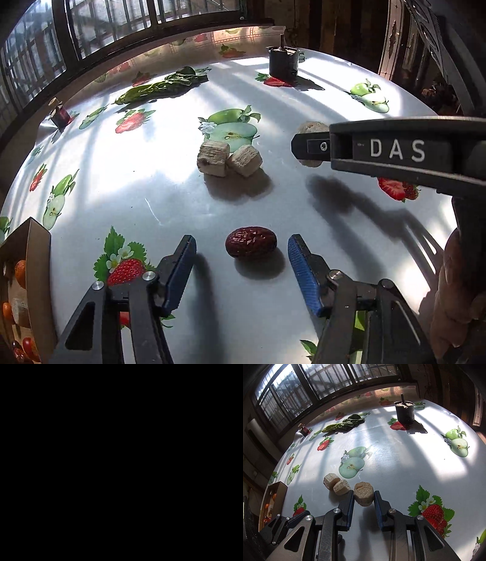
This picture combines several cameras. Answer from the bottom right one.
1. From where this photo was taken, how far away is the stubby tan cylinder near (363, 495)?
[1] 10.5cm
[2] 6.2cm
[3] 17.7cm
1
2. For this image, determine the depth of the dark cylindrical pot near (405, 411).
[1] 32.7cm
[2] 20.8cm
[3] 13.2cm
2
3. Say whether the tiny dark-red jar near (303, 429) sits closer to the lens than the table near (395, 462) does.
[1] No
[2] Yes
1
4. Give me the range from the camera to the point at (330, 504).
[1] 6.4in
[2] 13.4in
1
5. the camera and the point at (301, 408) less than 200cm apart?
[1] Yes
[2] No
1
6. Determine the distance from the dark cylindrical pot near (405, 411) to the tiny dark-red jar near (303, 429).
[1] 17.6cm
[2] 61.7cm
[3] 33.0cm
2
